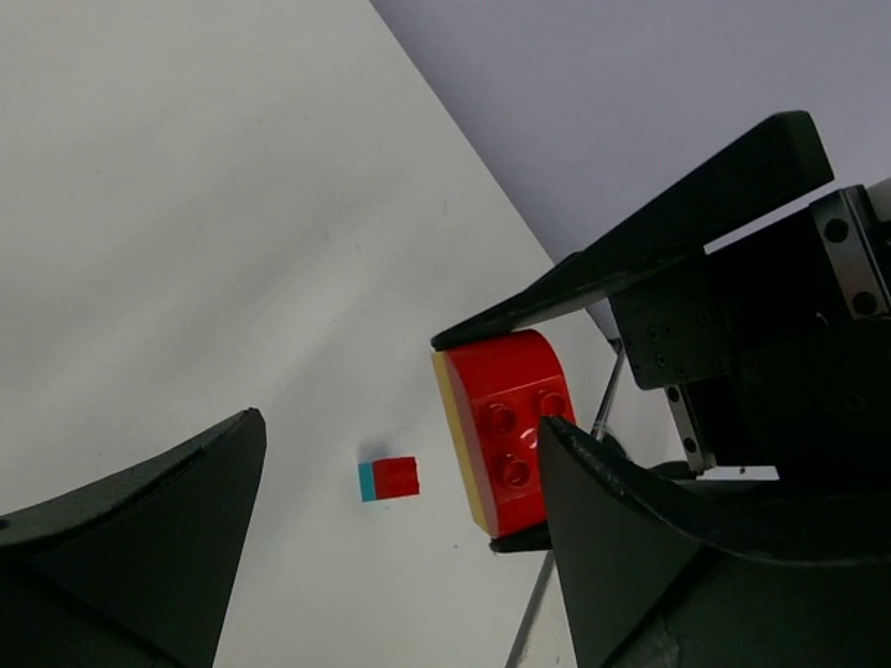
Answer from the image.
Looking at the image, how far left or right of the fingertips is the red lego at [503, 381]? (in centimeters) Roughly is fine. Roughly 3 centimeters to the right.
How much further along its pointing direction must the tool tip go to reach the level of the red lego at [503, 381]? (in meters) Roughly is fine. About 0.02 meters.
